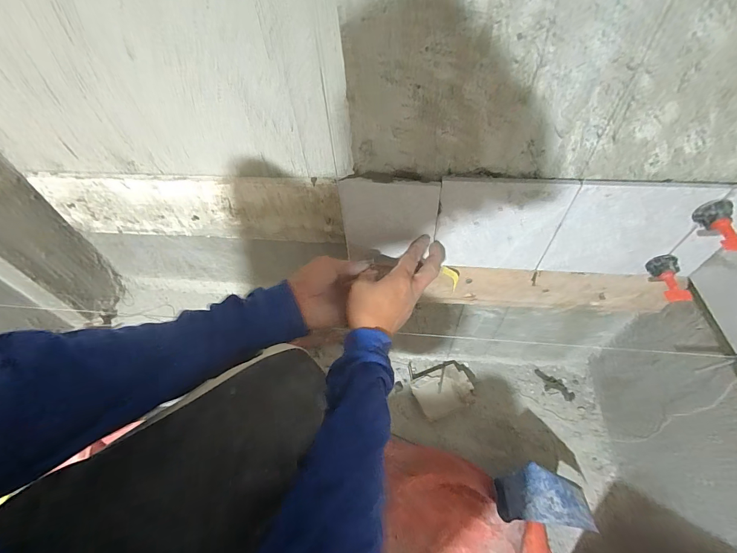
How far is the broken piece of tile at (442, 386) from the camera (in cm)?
74.1
